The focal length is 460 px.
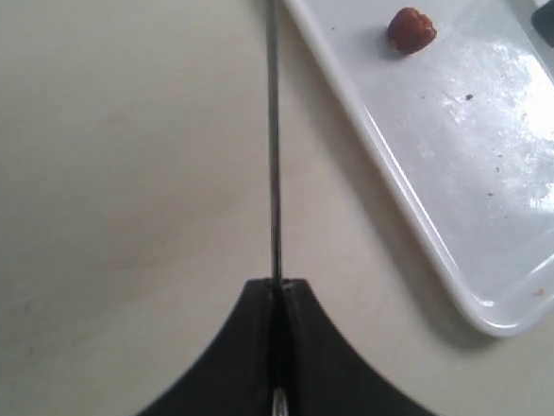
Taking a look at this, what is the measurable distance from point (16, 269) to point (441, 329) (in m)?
0.202

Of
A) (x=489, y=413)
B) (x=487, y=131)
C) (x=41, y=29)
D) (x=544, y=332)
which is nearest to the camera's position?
(x=41, y=29)

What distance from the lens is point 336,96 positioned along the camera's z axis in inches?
10.21

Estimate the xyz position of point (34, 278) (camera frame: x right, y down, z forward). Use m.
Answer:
(-0.098, 0.028, 0.190)

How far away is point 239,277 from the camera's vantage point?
218mm

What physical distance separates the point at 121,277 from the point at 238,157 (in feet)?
0.261

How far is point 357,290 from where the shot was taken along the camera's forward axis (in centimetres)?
23.6

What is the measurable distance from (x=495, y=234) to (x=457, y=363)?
0.256ft

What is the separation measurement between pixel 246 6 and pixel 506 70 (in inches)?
7.07

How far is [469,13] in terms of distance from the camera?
1.033 ft

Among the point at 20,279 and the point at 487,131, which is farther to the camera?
the point at 487,131

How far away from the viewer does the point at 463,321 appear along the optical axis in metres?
0.252

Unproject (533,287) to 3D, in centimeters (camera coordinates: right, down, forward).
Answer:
(14.6, 4.5, 27.0)

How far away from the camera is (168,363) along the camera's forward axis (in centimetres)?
19.9

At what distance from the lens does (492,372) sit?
250 millimetres

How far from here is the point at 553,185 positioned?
11.75 inches

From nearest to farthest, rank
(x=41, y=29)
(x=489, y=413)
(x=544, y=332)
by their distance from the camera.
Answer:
(x=41, y=29) → (x=489, y=413) → (x=544, y=332)

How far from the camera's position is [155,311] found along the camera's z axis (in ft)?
0.663

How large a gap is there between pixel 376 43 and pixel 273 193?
0.395 feet

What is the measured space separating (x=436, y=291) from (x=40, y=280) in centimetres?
19.1

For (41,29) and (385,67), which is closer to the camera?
(41,29)

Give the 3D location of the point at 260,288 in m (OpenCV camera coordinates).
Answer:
(-0.004, 0.019, 0.109)
